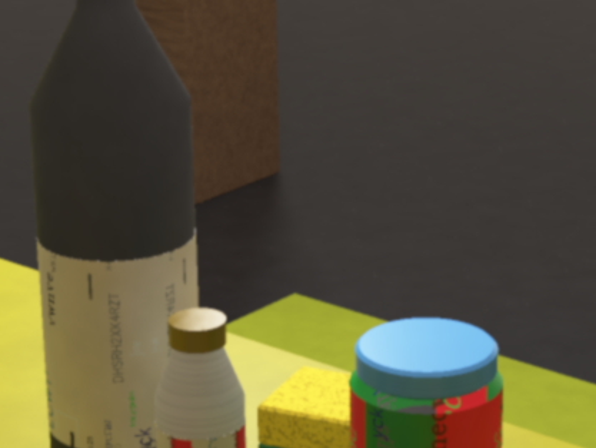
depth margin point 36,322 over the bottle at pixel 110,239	327 mm
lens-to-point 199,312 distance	1111 mm
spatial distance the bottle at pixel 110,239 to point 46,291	59 mm
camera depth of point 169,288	1167 mm
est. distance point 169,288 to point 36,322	326 mm
